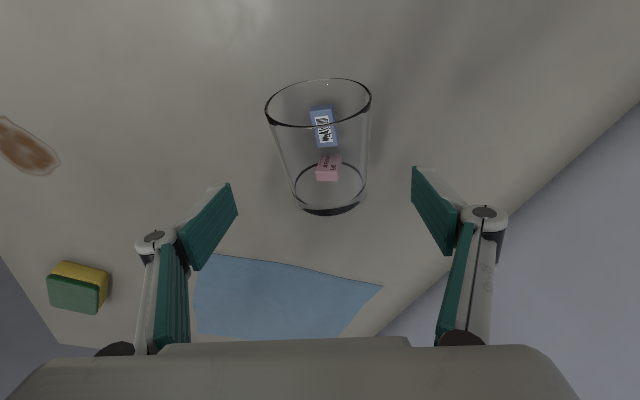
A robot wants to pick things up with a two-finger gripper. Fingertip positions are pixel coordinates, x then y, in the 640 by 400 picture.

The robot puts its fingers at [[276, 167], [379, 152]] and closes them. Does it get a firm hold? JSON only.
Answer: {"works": true}

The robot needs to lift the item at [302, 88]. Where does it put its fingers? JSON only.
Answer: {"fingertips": [[271, 161], [380, 151]]}

